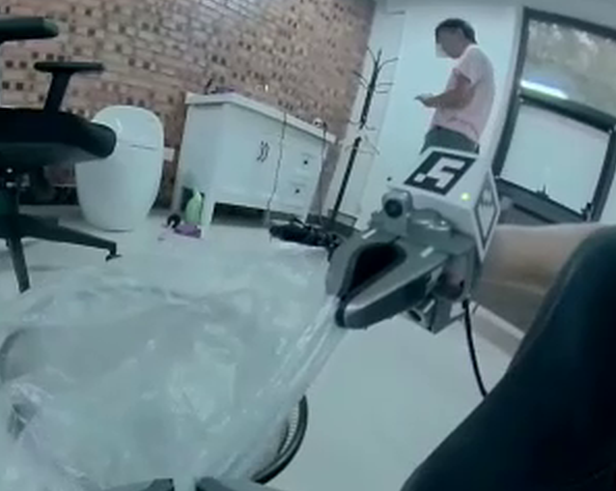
Next, the distance between the surface at (401, 92) and the surface at (222, 228). In m, please.
Answer:
2.32 m
Estimate how far the surface at (121, 193) lies from the surface at (146, 237) in the physical scene. In m, please.
Answer:
0.24 m
What depth does the camera see the surface at (222, 228) at, in m?
Answer:
1.96 m
Which is at a greater distance from the camera, the surface at (171, 46) or the surface at (158, 137)?
Answer:
the surface at (171, 46)
Estimate depth: the surface at (146, 237). In m, please.
Answer:
1.36 m
